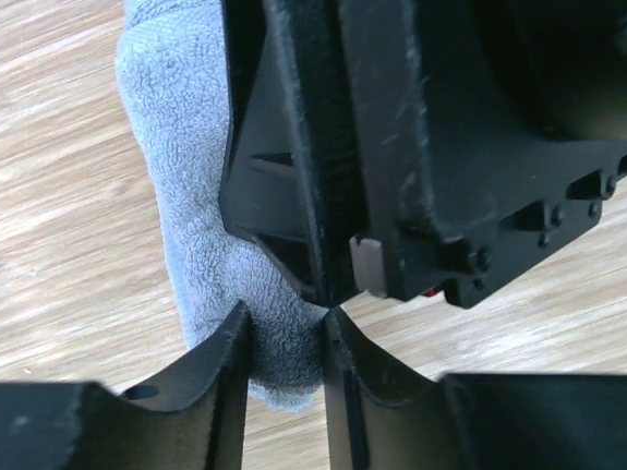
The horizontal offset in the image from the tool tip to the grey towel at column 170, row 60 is 35mm left.
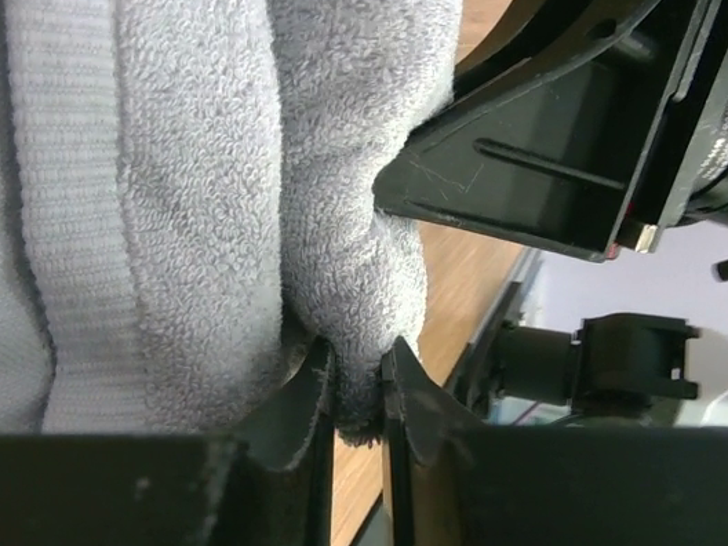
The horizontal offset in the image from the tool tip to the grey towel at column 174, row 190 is 35mm left.
